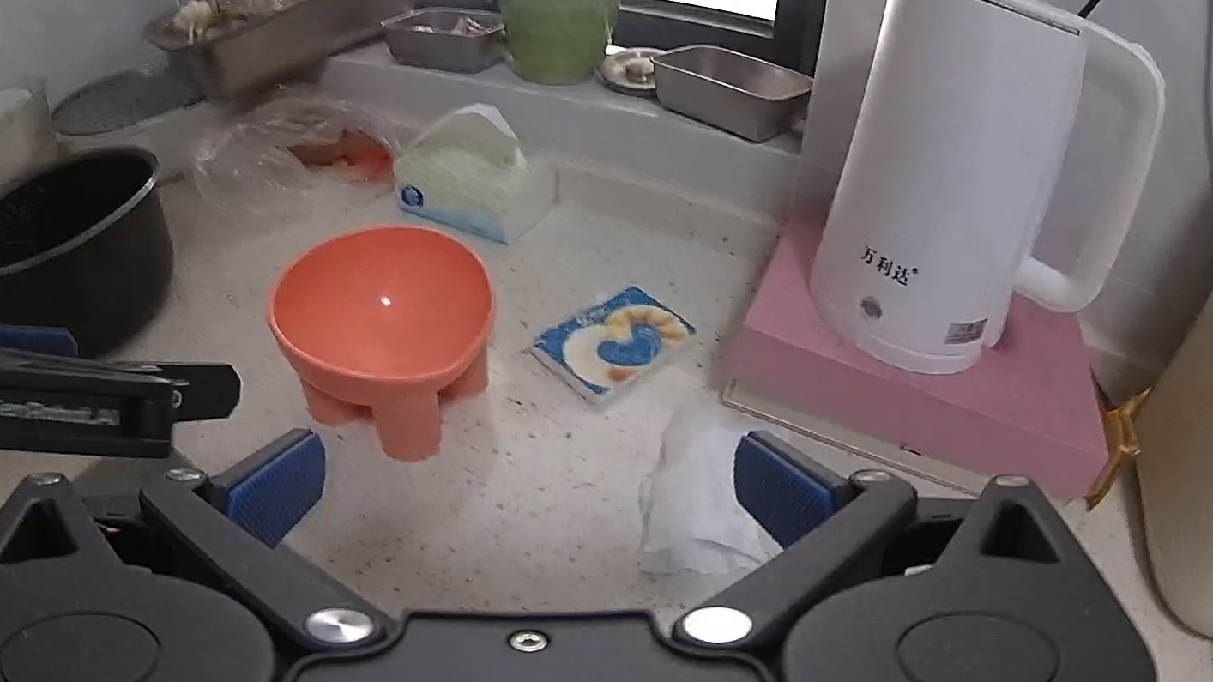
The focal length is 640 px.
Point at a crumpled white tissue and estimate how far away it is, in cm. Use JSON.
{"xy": [699, 502], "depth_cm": 33.1}
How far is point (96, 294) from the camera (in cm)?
40.6
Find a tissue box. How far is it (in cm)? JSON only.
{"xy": [476, 184], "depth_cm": 54.4}
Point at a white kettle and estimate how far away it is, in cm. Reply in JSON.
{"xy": [965, 167], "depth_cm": 25.2}
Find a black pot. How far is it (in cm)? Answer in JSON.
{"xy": [69, 244], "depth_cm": 36.6}
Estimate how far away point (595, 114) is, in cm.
55.0
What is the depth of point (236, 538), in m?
0.069
